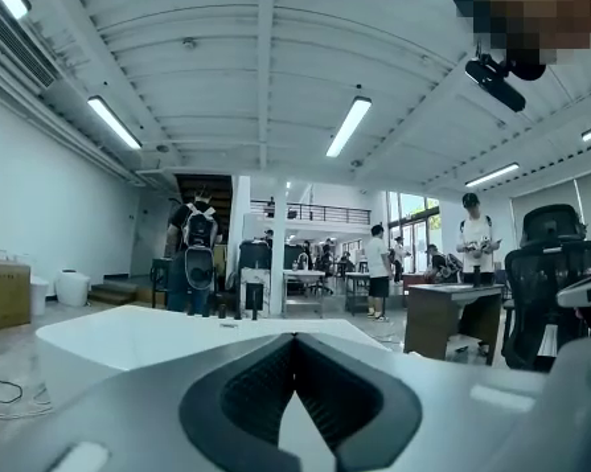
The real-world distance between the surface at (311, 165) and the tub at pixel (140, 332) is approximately 3.905 metres.
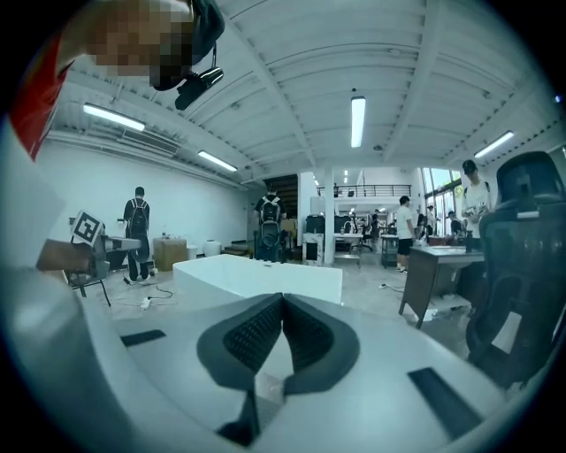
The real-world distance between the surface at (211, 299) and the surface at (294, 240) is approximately 3.506 metres.
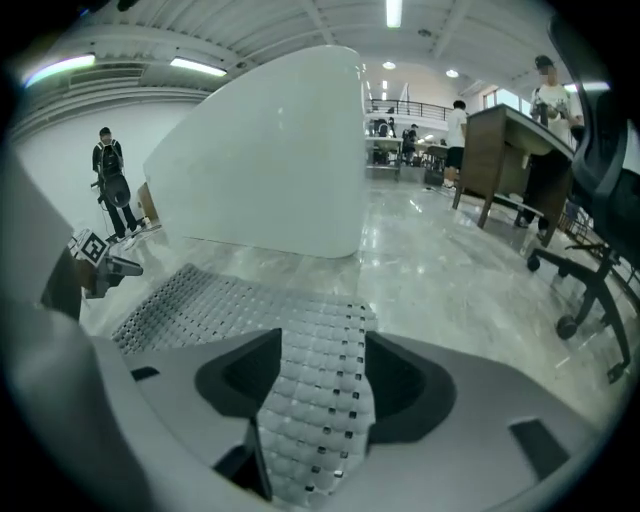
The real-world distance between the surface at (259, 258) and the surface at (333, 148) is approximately 0.414 metres.
